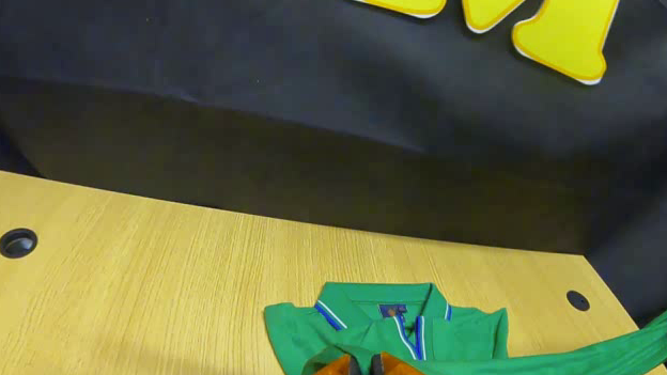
estimated 3D distance, pixel <213, 140> to pixel <277, 158> = 9.2 cm.
pixel <279, 137> z distance from camera = 43.8 cm.
estimated depth of pixel <277, 158> = 45.9 cm.
pixel <611, 72> z-depth = 34.0 cm.
pixel <438, 175> distance from viewpoint = 47.9 cm.
